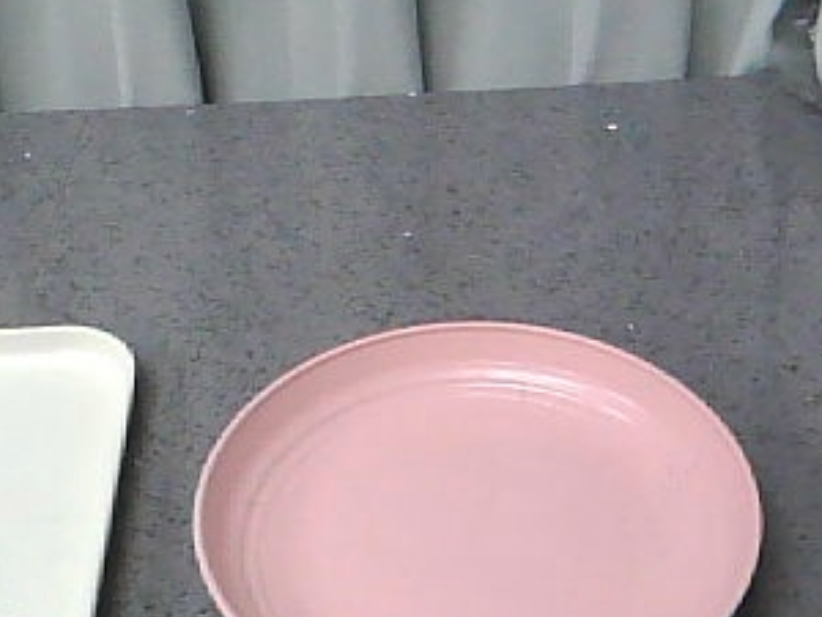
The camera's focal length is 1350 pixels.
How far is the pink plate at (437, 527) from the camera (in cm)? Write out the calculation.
True size ≈ 19.6 cm
Edges: (195, 527), (760, 527)
Size in pixels = 760 - 195 = 565 px
Distance = focal length × true size / size in pixels = 1350 × 19.6 / 565 = 46.8 cm
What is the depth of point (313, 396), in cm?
54.1
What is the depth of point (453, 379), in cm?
55.6
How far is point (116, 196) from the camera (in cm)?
71.4
